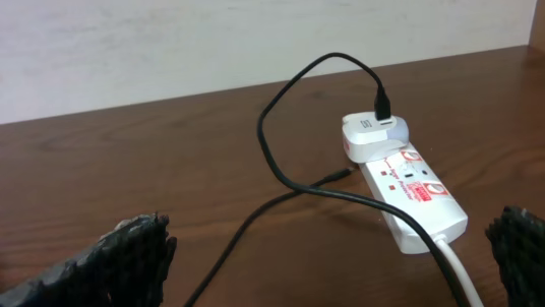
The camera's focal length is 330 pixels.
| the white adapter seen at (x=371, y=132) left-right relation to gripper | right |
| the white adapter seen at (x=371, y=132) forward separation from the fingertips along the approach axis (centimeters) | 23 |
